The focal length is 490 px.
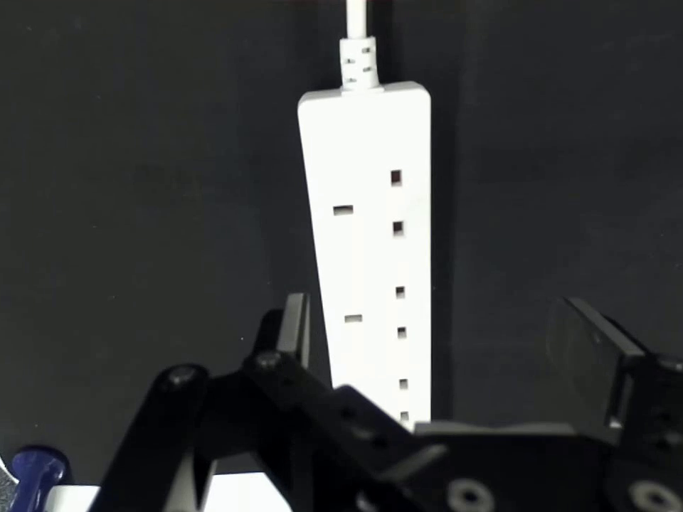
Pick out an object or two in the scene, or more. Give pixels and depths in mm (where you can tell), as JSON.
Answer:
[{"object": "extension cable", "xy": [376, 235]}, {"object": "black placemat", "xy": [134, 178], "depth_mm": 214}]

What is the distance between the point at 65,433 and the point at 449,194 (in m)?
0.256

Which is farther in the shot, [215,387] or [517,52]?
[517,52]

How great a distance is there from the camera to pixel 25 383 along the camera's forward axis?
264 mm

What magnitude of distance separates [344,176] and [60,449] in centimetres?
24.4

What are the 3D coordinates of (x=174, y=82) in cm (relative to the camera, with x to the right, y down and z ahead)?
(-6.8, -7.1, 19.6)

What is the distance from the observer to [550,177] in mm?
223

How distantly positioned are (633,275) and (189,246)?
22.2 cm

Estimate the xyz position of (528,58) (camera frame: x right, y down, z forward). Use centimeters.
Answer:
(7.6, -8.0, 19.9)

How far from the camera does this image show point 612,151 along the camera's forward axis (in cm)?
21.9

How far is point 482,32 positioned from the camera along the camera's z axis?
0.193 metres

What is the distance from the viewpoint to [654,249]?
0.243 meters

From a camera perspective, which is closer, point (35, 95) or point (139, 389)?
point (35, 95)

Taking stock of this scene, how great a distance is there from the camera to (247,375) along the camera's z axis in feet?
0.356

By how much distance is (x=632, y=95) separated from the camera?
0.207m

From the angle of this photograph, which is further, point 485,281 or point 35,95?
point 485,281

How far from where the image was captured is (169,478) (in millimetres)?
80

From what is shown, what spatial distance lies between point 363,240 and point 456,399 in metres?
0.132
